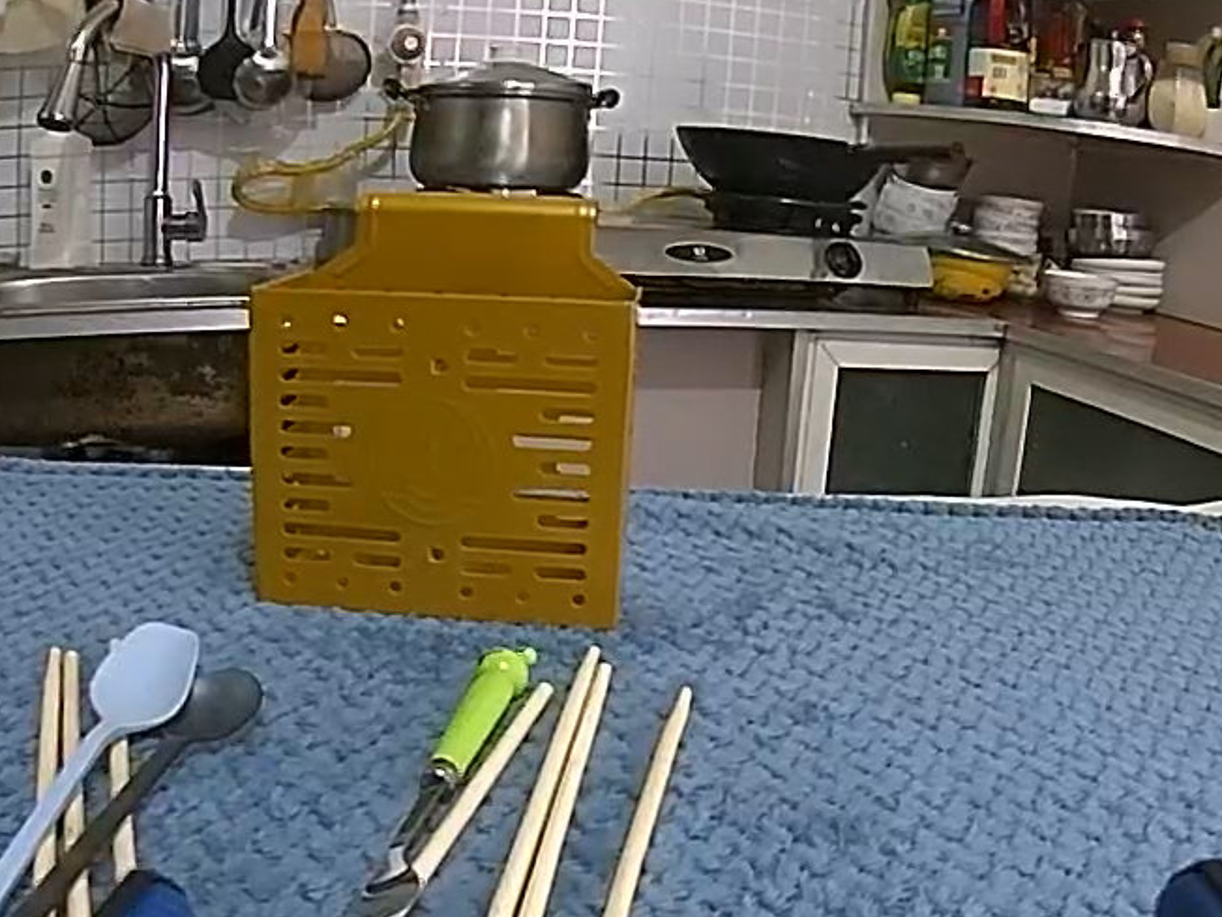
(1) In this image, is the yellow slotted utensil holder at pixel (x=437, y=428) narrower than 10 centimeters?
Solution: no
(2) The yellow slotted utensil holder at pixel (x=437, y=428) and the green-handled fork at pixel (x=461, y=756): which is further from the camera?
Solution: the yellow slotted utensil holder
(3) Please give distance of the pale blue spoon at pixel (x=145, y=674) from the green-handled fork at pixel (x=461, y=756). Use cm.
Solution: approximately 11.6 centimeters
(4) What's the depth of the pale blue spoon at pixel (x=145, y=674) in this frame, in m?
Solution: approximately 0.357 meters
